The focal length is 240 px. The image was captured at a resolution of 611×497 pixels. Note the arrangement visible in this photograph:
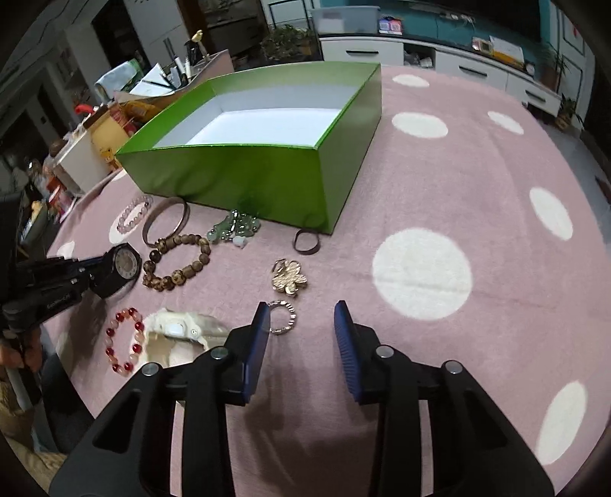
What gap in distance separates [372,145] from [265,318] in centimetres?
20.2

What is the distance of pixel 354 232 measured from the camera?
0.168 m

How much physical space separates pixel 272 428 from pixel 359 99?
231 mm

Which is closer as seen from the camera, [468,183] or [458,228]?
[458,228]

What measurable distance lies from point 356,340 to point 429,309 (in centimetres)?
7.2

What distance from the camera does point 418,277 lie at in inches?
5.51

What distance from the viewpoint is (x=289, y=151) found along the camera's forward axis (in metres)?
0.116

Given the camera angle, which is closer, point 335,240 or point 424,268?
point 424,268

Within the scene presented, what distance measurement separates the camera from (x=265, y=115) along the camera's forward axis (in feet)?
0.990

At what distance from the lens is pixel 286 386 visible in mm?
119

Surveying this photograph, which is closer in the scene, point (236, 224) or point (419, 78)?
point (236, 224)

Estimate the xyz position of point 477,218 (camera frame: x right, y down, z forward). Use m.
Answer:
(0.144, -0.024, 0.153)

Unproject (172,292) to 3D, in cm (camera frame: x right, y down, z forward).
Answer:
(-10.7, 3.6, 16.9)

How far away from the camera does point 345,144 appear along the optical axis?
148mm

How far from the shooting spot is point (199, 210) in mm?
215

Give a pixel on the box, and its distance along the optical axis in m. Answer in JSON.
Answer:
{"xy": [244, 180], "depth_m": 0.153}

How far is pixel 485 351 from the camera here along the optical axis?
10.2cm
